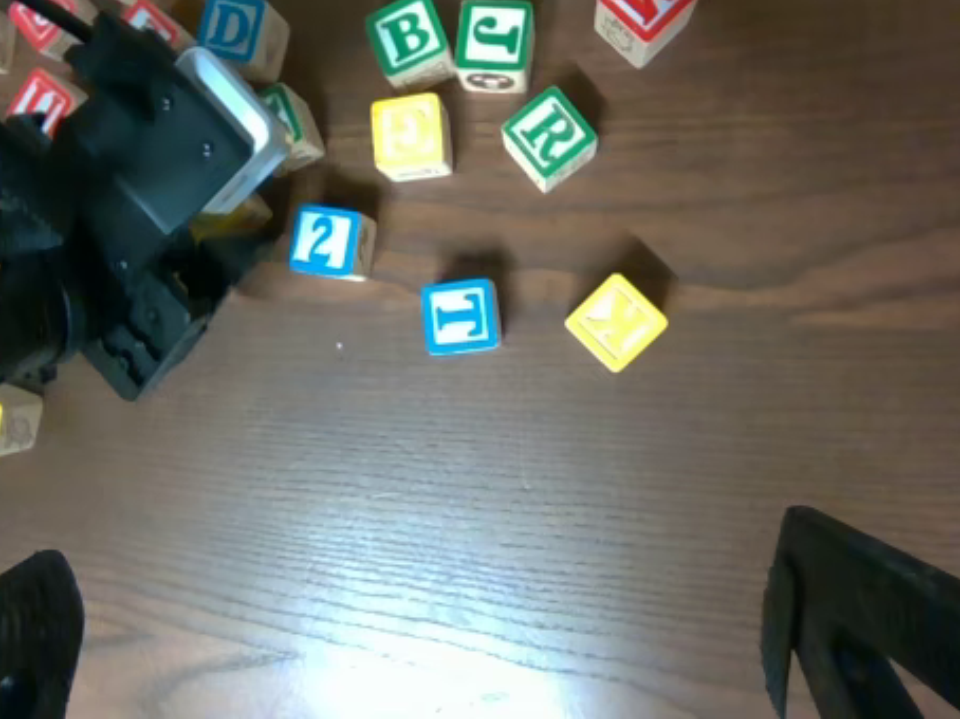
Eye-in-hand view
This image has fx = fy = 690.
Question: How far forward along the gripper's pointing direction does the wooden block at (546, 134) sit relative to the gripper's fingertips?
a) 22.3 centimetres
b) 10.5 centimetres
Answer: a) 22.3 centimetres

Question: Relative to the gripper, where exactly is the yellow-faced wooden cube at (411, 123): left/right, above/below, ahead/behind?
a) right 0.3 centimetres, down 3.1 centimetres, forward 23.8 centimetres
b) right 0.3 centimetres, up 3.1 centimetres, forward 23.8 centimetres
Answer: b) right 0.3 centimetres, up 3.1 centimetres, forward 23.8 centimetres

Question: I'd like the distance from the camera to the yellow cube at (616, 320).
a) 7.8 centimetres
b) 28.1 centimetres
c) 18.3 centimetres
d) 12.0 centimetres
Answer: b) 28.1 centimetres

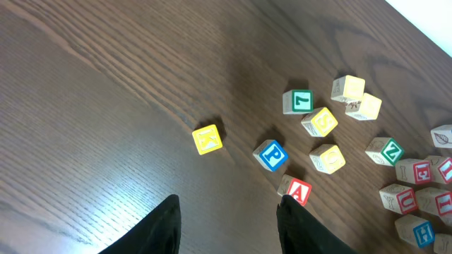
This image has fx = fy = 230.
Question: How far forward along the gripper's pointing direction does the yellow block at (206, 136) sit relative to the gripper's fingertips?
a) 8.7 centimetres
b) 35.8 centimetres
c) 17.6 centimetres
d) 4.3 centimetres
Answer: c) 17.6 centimetres

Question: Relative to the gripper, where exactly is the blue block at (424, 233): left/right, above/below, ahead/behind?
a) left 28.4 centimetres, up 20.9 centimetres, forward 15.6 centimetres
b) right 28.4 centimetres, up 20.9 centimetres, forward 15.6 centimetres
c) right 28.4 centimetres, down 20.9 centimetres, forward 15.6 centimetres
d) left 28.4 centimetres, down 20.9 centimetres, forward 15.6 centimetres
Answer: c) right 28.4 centimetres, down 20.9 centimetres, forward 15.6 centimetres

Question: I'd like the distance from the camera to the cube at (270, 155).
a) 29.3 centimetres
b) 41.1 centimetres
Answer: a) 29.3 centimetres

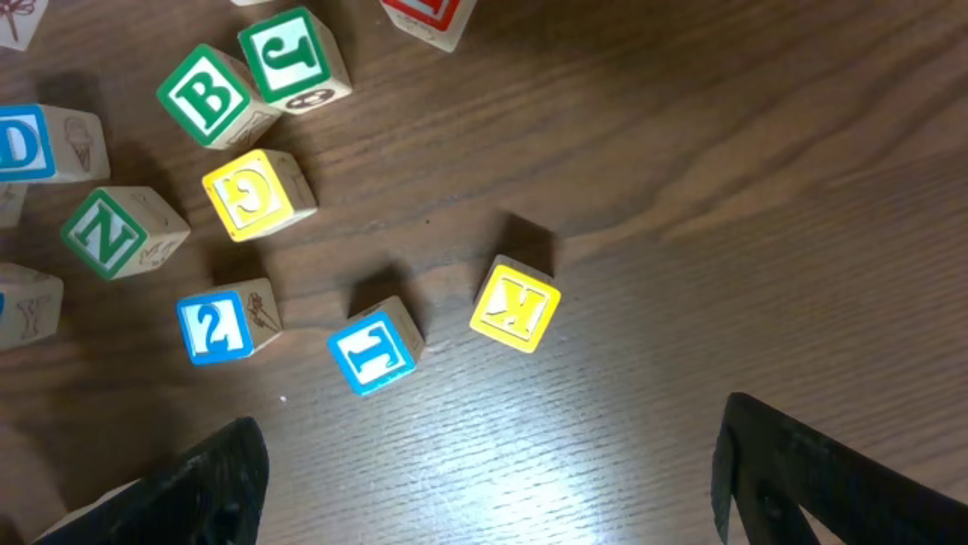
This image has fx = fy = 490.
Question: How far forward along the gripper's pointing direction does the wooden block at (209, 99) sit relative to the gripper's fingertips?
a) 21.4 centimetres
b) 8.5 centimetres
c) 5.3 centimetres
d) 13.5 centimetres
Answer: d) 13.5 centimetres

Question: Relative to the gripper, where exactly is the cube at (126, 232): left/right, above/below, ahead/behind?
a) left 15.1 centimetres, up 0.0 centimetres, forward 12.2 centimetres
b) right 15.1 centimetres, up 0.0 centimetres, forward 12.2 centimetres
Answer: a) left 15.1 centimetres, up 0.0 centimetres, forward 12.2 centimetres

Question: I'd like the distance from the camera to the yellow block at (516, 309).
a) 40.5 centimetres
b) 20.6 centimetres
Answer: b) 20.6 centimetres

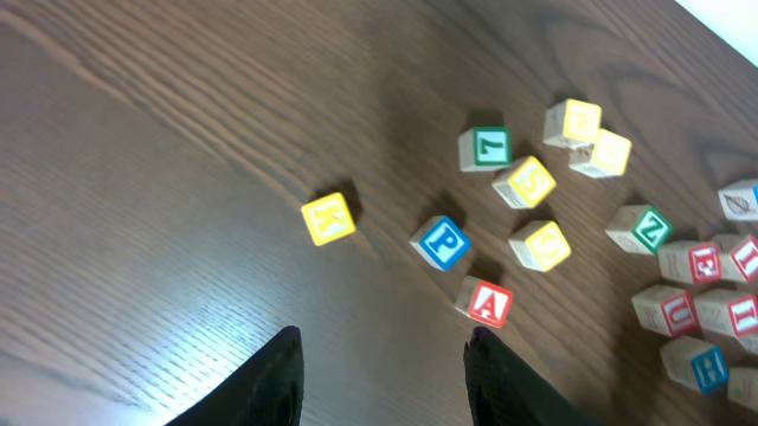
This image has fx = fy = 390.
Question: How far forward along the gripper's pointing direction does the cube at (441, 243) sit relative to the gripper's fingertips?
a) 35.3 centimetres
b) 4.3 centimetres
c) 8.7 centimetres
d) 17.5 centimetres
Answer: d) 17.5 centimetres

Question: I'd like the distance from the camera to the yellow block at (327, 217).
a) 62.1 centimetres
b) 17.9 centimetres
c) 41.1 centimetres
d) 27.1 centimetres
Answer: d) 27.1 centimetres

